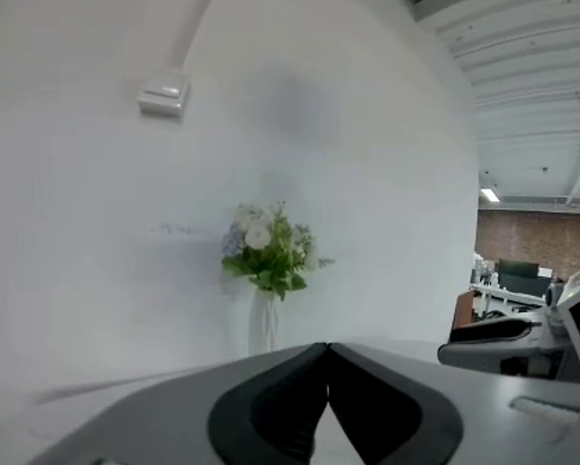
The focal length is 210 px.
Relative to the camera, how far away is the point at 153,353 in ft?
1.242

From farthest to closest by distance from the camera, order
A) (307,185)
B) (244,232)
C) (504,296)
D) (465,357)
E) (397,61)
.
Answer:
(504,296) > (397,61) > (307,185) > (244,232) > (465,357)

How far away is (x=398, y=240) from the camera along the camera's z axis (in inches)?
29.03

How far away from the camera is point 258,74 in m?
0.455

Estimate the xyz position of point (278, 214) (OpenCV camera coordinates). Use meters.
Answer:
(-0.020, -0.030, 0.346)

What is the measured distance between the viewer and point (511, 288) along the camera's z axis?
1.966 metres

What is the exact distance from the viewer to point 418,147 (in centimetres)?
78.5

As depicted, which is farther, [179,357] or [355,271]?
[355,271]

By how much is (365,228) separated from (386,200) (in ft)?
0.489

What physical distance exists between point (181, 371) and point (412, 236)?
35.80 inches

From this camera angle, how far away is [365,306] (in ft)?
2.182

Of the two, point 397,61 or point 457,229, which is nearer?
point 397,61

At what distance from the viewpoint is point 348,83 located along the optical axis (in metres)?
0.586

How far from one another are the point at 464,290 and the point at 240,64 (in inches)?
72.19

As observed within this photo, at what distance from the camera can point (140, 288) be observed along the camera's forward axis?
0.374 meters

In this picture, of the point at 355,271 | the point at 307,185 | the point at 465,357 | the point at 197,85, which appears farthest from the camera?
the point at 355,271

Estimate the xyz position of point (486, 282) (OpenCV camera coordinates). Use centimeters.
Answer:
(309.4, 77.7, 239.1)

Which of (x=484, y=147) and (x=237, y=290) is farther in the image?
(x=484, y=147)

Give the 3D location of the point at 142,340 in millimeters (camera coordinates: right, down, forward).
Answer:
(-316, 218, 370)

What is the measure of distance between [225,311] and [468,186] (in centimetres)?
163.0

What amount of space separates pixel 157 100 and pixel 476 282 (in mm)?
4026

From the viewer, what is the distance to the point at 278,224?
34.4 cm

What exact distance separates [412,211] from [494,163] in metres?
3.544
